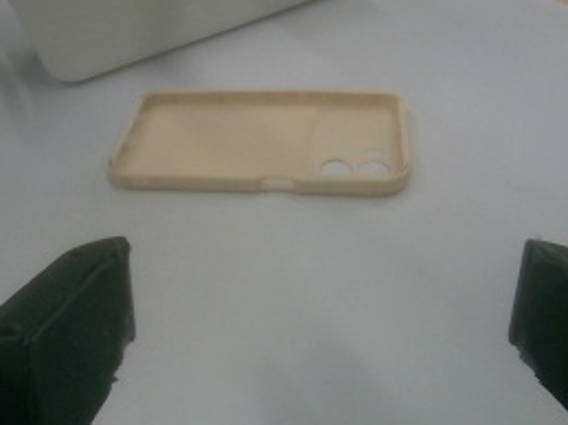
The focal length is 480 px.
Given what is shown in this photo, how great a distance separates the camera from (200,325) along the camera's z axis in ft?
0.682

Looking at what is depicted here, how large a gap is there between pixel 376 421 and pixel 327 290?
0.199 ft

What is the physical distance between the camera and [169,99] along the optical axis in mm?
318

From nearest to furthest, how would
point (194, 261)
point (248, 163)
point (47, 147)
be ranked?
point (194, 261) → point (248, 163) → point (47, 147)

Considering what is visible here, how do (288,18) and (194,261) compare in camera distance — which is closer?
(194,261)

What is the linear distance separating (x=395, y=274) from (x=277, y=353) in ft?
0.217

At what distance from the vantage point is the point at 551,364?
0.283 ft

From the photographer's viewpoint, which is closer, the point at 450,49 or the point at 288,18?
the point at 450,49

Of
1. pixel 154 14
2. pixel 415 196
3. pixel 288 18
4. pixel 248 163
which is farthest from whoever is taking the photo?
pixel 288 18

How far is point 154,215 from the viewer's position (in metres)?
0.254

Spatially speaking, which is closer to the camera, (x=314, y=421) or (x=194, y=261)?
(x=314, y=421)

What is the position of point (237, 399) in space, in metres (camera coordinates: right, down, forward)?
(-0.018, 0.074, 0.185)

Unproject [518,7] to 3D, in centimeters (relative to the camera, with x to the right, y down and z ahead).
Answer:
(18.5, -16.2, 38.3)

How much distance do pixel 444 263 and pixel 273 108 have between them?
0.493 ft

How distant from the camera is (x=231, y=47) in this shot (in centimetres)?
36.5

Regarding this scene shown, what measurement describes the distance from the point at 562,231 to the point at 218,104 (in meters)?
0.213

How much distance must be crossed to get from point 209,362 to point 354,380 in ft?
0.196

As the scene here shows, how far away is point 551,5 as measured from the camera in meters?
0.381

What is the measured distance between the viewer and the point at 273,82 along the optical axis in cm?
33.1

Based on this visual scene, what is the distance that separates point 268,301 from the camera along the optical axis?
215 millimetres

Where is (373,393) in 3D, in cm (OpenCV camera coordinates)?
(3.5, 7.1, 18.4)

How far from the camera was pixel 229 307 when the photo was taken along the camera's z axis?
213 mm

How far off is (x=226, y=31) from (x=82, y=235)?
0.701 feet
